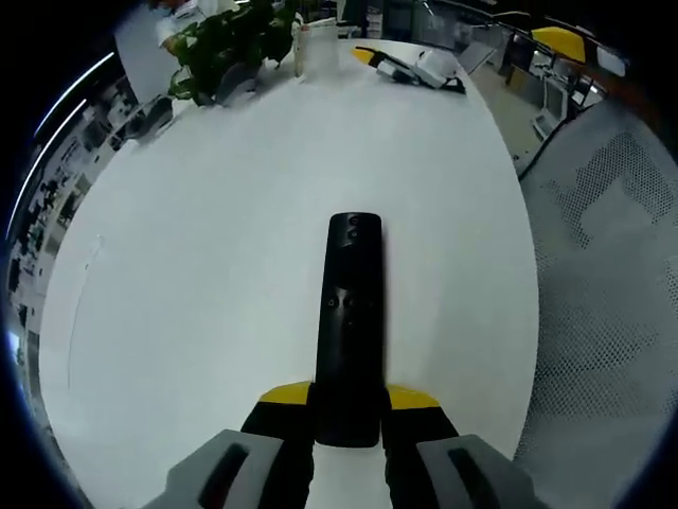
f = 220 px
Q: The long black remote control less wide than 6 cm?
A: yes
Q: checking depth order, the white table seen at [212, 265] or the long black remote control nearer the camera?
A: the long black remote control
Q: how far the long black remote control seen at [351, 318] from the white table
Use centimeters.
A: ~12.5 cm
